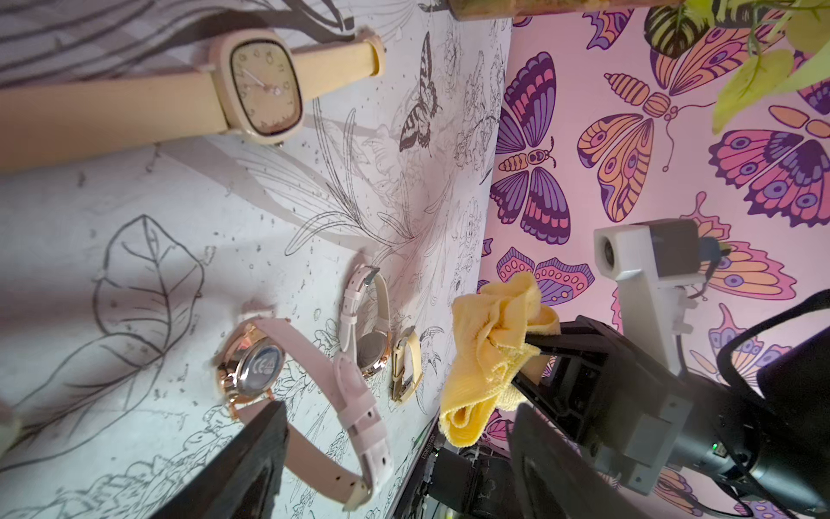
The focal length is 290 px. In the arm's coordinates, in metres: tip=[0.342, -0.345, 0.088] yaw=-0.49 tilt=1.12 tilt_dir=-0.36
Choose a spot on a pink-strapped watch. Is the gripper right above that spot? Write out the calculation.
Pink-strapped watch: pixel (256, 366)
Going straight down, the gripper lands at: (370, 405)
Error right in the picture ≈ -0.001 m
Error up in the picture ≈ -0.004 m
Picture right, in the arm's axes = (cos(yaw), sin(yaw)) = (cos(-0.49), sin(-0.49)) = (0.882, -0.471)
Picture up, in the arm's axes = (-sin(yaw), cos(yaw)) = (0.471, 0.882)
Move = error right × picture right + error up × picture up = -0.001 × (0.882, -0.471) + (-0.004) × (0.471, 0.882) = (-0.003, -0.003) m
Goal = tip + move = (0.342, -0.345) + (-0.003, -0.003) = (0.339, -0.348) m
Distance to move = √((-0.003)² + (-0.003)²) = 0.004 m
Lined up (within 0.02 m)? 0.004 < 0.02, so yes
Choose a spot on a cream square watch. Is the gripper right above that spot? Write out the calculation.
Cream square watch: pixel (265, 84)
Going straight down, the gripper lands at: (370, 405)
Error right in the picture ≈ 0.020 m, after correcting for the viewing angle (in raw pixels, the point is left of the landing spot)
Error up in the picture ≈ 0.098 m
Picture right, in the arm's axes = (cos(yaw), sin(yaw)) = (cos(-0.49), sin(-0.49)) = (0.882, -0.471)
Picture up, in the arm's axes = (-sin(yaw), cos(yaw)) = (0.471, 0.882)
Move = error right × picture right + error up × picture up = 0.020 × (0.882, -0.471) + 0.098 × (0.471, 0.882) = (0.064, 0.077) m
Goal = tip + move = (0.342, -0.345) + (0.064, 0.077) = (0.406, -0.268) m
Distance to move = √(0.064² + 0.077²) = 0.100 m
Lined up (within 0.02 m)? 0.100 ≥ 0.02, so no
